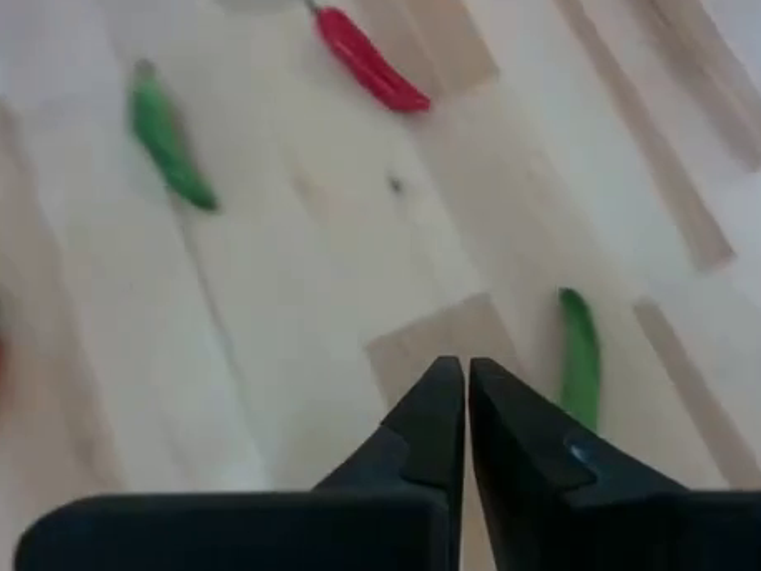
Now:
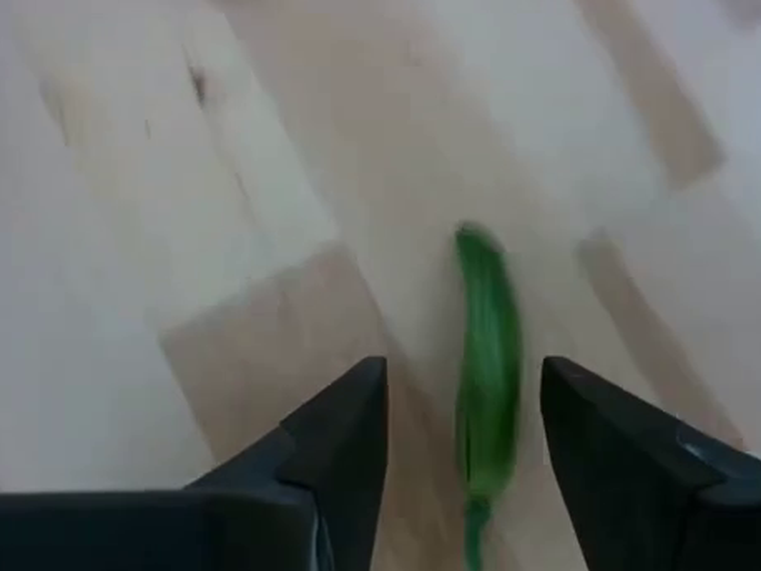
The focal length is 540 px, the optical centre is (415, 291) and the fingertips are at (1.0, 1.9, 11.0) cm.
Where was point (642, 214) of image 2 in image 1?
[679, 287]
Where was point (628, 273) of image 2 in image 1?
[669, 323]
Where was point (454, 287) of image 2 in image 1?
[557, 326]
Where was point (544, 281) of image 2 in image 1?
[613, 326]
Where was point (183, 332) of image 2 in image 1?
[379, 342]
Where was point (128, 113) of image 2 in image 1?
[349, 201]
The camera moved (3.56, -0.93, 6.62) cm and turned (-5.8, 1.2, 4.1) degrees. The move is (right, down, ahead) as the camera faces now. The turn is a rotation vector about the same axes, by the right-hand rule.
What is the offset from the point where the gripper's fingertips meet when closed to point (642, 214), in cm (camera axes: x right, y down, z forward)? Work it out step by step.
Match in image 1: (679, 287)
Lens distortion: small, but the shift is too small to rely on once the turn is undone
Depth by eye ≈ 12.1 cm
Right of the camera = (x - centre x) * depth / focal length = (642 - 415) * 12.1 / 540 = 5.1 cm
Down from the camera = (y - centre y) * depth / focal length = (214 - 291) * 12.1 / 540 = -1.7 cm
From the fingertips = (right, down, depth) - fingertips = (5.1, -1.7, 12.1) - (1.0, 1.9, 11.0) = (4.1, -3.6, 1.1) cm
Would the fingertips close on that exact spot? no
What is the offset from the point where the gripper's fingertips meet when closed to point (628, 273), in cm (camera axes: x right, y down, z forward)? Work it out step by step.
Match in image 1: (669, 323)
Lens distortion: small
Without the rotation = (669, 323) rotated by (5.8, -1.2, -4.1) degrees = (655, 251)
Shift in x = 655 - 628 = 27 px
Pixels from centre = 655 - 415 = 240 px
Depth = (focal length * move right - pixels from centre * move ahead) / shift = (540 * 3.56 - 240 * 6.62) / 27 = (1922.4 - 1588.8) / 27 = 333.6 / 27 = 12.4 cm
Right of the camera = (x - centre x) * depth / focal length = (628 - 415) * 12.4 / 540 = 4.9 cm
Down from the camera = (y - centre y) * depth / focal length = (273 - 291) * 12.4 / 540 = -0.4 cm
From the fingertips = (right, down, depth) - fingertips = (4.9, -0.4, 12.4) - (1.0, 1.9, 11.0) = (3.9, -2.3, 1.4) cm
Would the fingertips close on that exact spot? no
